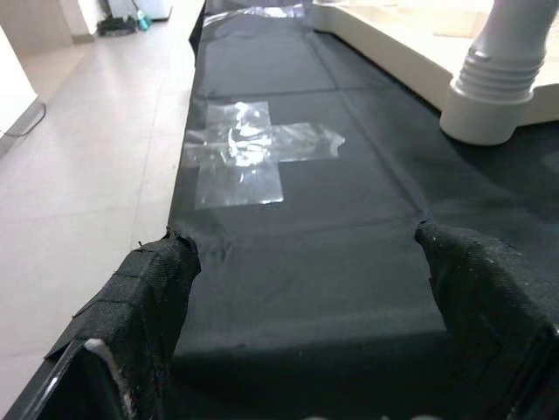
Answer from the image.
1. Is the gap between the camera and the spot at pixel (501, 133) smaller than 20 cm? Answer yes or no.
no
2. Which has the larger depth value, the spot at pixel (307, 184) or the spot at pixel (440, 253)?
the spot at pixel (307, 184)
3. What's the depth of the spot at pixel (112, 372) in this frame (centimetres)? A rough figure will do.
around 6 cm
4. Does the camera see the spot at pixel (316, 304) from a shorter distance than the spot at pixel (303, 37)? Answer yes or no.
yes
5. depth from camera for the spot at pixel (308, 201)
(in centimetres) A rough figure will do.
around 23 cm
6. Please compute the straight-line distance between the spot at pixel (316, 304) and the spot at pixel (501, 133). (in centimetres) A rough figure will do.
around 21 cm
